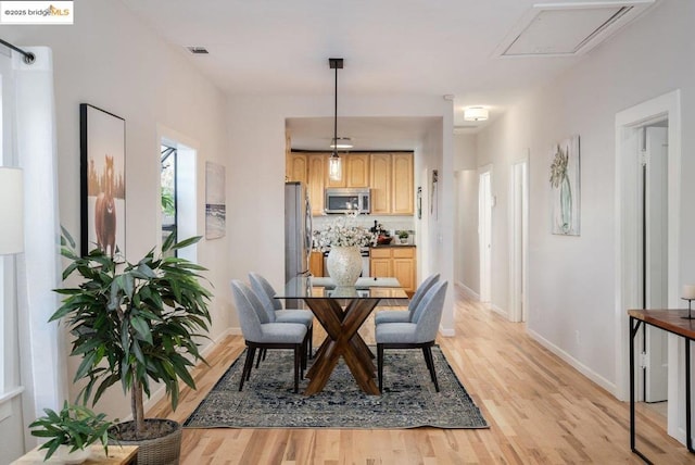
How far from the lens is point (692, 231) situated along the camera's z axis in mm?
3316

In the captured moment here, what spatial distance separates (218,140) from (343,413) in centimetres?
333

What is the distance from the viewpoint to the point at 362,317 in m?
4.23

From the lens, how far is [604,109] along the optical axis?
4457 millimetres

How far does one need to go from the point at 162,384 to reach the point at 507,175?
4.93 meters

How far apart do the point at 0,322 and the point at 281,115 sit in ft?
14.5

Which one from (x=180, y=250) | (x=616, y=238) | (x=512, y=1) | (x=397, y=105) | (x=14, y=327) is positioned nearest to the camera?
(x=14, y=327)

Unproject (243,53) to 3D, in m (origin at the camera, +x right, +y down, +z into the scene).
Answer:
(-0.84, -1.45, 4.68)

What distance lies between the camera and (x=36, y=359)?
2422 millimetres

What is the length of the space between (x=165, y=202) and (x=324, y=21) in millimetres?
2204

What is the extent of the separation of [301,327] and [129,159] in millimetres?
1698

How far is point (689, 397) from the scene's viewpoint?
3.20 metres

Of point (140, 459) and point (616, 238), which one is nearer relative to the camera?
point (140, 459)

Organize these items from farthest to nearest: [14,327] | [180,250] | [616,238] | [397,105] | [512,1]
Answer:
[397,105]
[180,250]
[616,238]
[512,1]
[14,327]

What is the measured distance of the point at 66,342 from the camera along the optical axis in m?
2.75

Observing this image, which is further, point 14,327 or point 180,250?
point 180,250

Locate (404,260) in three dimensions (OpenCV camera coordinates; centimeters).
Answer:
(98, 47, 987)

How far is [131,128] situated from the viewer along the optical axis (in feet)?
12.3

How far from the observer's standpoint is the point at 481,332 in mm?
6590

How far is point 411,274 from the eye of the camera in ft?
32.5

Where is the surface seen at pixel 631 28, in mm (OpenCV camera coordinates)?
(1968, -1411, 3988)

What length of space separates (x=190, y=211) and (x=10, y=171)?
3281 mm

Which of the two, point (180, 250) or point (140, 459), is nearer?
point (140, 459)
